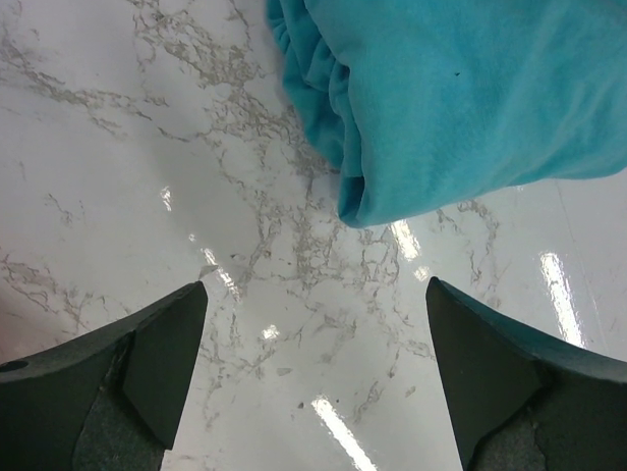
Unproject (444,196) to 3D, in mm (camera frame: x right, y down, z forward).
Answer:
(70, -21, 213)

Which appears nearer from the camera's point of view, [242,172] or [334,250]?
[242,172]

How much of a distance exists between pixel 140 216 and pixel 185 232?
0.086 feet

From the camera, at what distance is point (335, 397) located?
0.967 ft

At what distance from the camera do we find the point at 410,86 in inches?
7.06

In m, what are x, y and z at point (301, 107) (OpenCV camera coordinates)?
(-0.007, -0.072, 0.225)

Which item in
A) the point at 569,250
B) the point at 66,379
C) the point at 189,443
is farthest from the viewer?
the point at 569,250

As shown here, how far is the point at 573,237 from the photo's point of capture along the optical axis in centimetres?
30.2

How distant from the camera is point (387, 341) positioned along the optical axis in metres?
0.290

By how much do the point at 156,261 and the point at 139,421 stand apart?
15.6 cm

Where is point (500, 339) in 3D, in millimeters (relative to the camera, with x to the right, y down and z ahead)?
(42, 24, 89)

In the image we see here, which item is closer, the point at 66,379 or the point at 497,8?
the point at 66,379

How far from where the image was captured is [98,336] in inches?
3.64

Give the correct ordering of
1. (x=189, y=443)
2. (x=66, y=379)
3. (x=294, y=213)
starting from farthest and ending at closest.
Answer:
(x=189, y=443), (x=294, y=213), (x=66, y=379)

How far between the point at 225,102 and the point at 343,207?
0.289 feet

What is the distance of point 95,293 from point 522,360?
0.763 feet

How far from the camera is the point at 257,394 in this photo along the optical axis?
27.9 centimetres

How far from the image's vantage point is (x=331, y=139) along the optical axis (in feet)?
0.739

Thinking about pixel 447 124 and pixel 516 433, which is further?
pixel 447 124

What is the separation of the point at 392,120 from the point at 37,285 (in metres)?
0.215

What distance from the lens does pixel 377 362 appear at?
0.294 metres

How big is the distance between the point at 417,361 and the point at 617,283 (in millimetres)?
184

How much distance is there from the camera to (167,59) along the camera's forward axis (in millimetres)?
210
